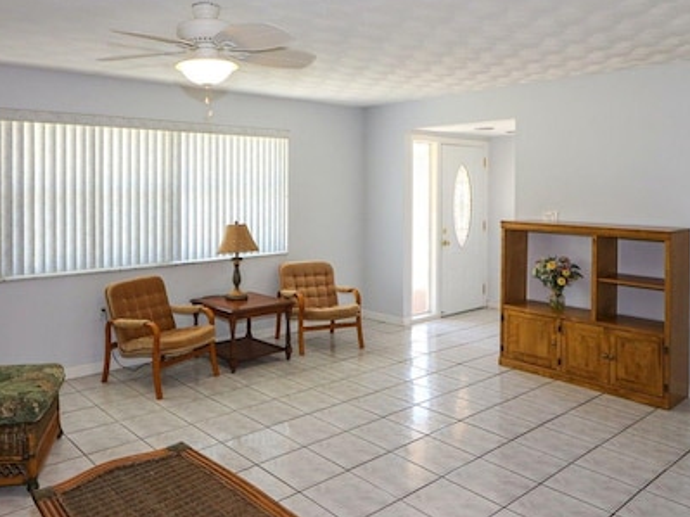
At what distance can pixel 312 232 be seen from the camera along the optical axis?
7088 mm

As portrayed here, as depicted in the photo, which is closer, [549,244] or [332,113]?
[549,244]

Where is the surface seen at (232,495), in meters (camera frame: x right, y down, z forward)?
(-0.41, 0.87, 2.21)

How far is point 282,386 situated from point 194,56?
295cm

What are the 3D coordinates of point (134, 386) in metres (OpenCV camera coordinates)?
(-1.76, 1.06, 4.94)

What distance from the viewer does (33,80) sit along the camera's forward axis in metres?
4.78

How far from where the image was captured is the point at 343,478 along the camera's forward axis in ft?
11.2

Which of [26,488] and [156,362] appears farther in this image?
[156,362]

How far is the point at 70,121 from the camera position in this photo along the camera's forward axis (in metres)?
4.99

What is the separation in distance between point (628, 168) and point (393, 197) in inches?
104

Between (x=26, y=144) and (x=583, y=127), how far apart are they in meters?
4.68

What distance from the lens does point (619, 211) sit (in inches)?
214

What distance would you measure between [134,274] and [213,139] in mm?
1576

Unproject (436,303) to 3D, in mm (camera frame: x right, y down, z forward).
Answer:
(1123, 568, 7899)

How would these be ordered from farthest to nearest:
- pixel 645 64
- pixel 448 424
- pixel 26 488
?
pixel 645 64
pixel 448 424
pixel 26 488

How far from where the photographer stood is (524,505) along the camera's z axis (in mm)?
3188

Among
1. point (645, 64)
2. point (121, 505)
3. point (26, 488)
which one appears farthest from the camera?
point (645, 64)

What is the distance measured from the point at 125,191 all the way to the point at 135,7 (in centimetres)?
246

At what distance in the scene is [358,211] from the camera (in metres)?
7.59

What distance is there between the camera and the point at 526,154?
19.6 ft

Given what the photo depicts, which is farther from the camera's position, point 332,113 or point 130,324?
point 332,113

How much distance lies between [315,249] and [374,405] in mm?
2826

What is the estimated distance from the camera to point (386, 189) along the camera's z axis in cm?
739
